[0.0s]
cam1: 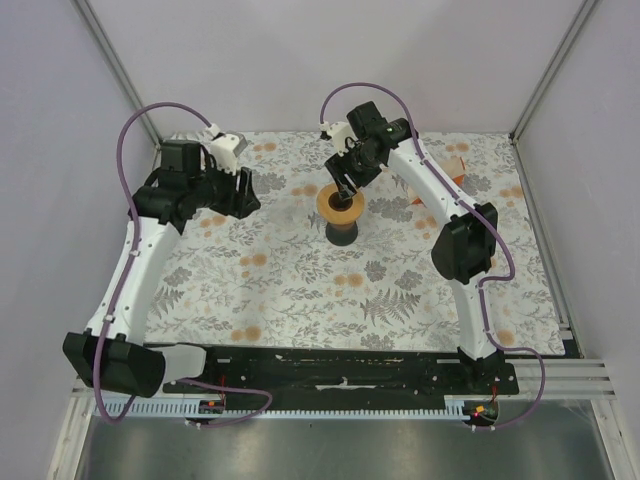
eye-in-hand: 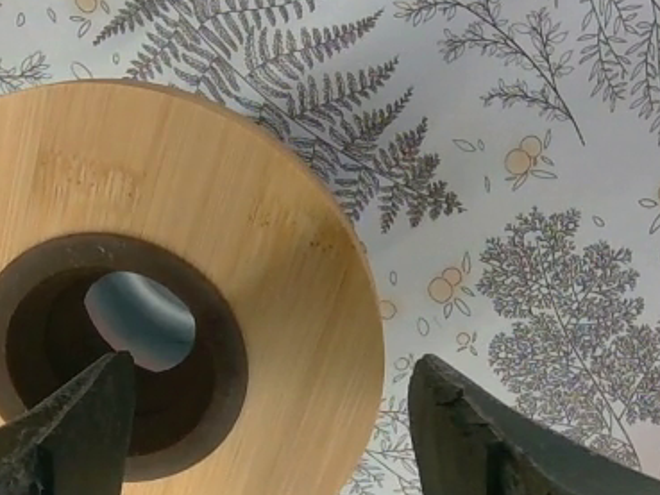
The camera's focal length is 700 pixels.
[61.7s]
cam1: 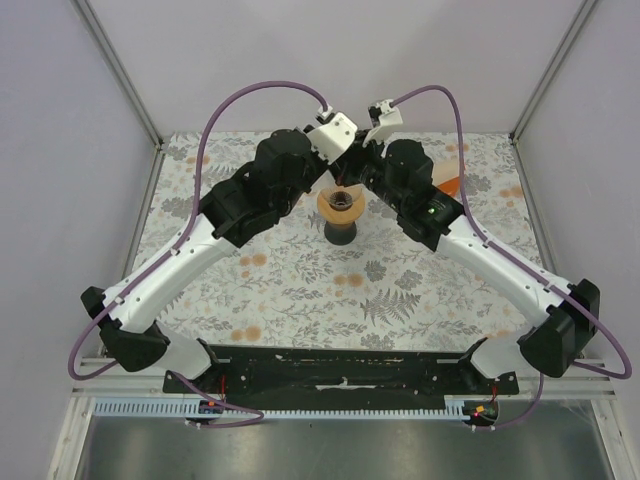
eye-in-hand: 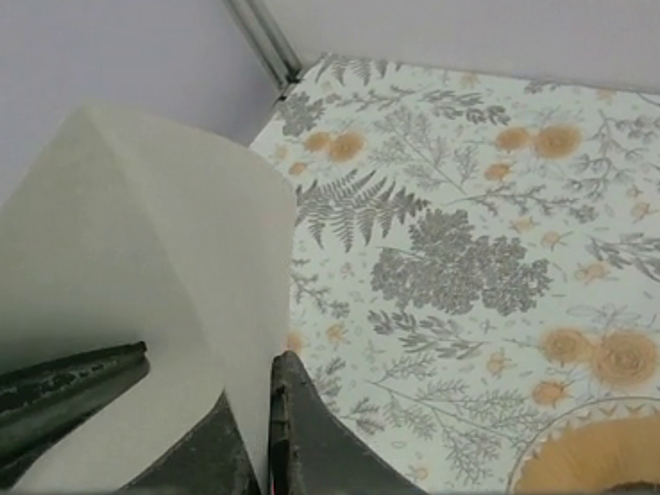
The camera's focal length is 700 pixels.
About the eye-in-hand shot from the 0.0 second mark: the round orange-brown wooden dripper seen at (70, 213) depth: 14.1cm.
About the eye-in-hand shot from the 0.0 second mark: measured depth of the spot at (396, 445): 31.9cm.
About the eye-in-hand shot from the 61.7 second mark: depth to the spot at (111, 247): 12.9cm.
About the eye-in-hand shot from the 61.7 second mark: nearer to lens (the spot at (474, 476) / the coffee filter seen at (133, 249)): The coffee filter seen at (133, 249).
